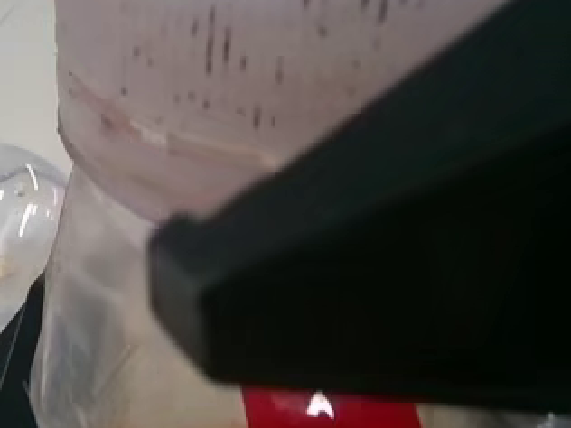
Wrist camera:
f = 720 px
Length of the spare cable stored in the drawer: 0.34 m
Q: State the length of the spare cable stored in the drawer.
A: The spare cable in the drawer is 0.34 m long.
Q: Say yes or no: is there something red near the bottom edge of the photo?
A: Yes, there is.
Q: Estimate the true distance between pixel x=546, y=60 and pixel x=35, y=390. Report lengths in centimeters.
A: ~5 cm
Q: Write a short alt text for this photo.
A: Dark gripper part in front of clear plastic packaging
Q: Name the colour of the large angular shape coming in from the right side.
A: Black
